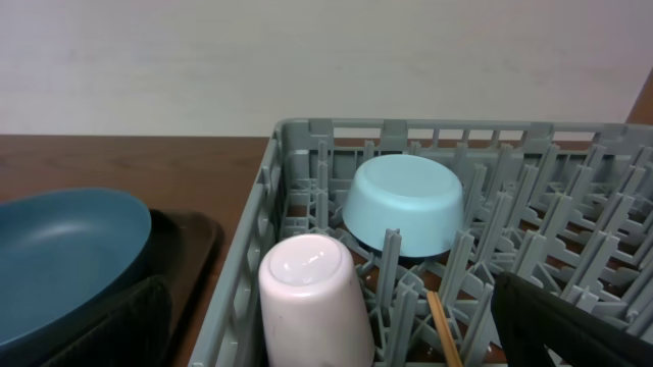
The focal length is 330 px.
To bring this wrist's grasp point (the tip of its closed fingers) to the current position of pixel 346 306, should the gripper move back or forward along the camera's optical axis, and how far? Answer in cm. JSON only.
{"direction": "forward", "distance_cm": 9.4}

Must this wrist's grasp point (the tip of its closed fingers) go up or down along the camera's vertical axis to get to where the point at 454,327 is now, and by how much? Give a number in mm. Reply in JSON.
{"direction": "down", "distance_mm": 76}

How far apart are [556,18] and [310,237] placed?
558 mm

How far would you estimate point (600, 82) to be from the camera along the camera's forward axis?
0.56 meters

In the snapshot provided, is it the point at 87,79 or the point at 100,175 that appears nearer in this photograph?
the point at 100,175

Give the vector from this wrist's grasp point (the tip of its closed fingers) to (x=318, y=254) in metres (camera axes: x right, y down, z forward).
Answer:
(-0.003, 0.008, 0.103)

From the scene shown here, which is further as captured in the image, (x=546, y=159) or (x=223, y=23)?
(x=223, y=23)

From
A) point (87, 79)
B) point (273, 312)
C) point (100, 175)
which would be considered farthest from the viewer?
point (87, 79)

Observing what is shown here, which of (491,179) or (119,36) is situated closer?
(491,179)

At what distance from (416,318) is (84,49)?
0.63 meters

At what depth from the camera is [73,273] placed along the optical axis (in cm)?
31.5

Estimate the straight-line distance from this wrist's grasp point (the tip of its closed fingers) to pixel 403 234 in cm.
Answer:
18.8

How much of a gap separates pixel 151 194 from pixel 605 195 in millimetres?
597

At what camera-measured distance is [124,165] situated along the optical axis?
515 mm

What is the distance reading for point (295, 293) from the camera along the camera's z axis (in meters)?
0.18

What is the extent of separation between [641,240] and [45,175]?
764mm

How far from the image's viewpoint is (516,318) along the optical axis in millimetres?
85

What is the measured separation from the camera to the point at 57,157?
0.54 m

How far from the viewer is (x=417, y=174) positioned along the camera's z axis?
0.30 meters

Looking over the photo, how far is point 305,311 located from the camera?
17.8cm

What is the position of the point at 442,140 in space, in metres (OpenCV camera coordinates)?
(0.167, -0.058, 0.464)

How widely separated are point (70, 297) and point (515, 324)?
1.143ft

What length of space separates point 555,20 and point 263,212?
550 millimetres

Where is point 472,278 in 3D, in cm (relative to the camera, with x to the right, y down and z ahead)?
(12.9, 8.4, 28.4)

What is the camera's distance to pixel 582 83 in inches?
21.99

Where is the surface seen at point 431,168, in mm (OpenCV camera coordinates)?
(101, -12, 310)

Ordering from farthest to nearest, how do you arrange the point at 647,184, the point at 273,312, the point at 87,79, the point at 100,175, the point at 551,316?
the point at 87,79 → the point at 100,175 → the point at 647,184 → the point at 273,312 → the point at 551,316
